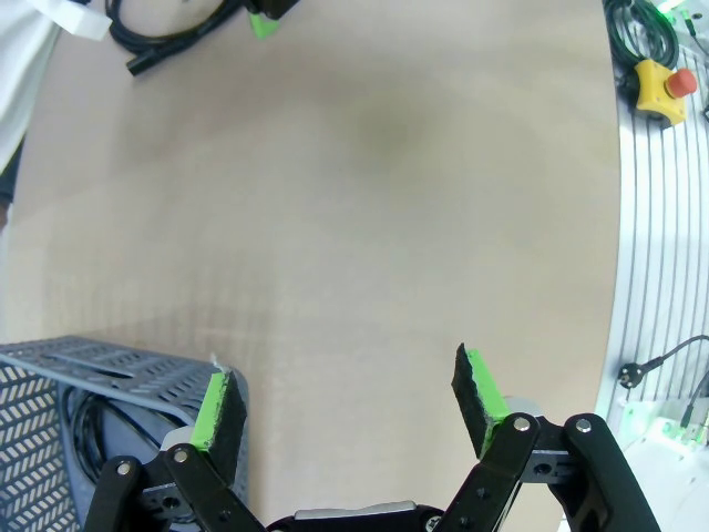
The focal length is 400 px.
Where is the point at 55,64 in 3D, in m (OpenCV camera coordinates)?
(-0.325, -0.225, 0.307)

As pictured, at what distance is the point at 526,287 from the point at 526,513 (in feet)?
0.723

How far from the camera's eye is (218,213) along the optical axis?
0.310 meters

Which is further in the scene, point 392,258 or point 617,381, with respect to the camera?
point 617,381

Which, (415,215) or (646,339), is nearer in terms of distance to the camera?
(415,215)

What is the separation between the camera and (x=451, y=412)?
312 mm

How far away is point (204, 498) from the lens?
0.075m

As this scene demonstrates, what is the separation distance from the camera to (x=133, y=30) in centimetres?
30.7

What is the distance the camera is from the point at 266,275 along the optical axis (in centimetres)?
31.0

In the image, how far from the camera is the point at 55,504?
0.908ft

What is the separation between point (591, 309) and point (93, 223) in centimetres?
45.1

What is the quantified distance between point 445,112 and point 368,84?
0.223 ft

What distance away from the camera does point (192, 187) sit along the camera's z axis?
309 millimetres

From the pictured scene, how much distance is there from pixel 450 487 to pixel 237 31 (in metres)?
0.448

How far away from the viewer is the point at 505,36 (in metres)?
0.308

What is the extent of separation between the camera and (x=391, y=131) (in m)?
0.309

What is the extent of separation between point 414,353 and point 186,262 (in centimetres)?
19.9

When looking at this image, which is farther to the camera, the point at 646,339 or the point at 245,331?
the point at 646,339

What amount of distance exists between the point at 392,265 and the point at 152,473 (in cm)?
24.5

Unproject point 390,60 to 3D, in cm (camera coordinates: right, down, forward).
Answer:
(3.0, -17.9, 30.9)

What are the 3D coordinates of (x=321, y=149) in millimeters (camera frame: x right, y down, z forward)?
(-26, -97, 309)
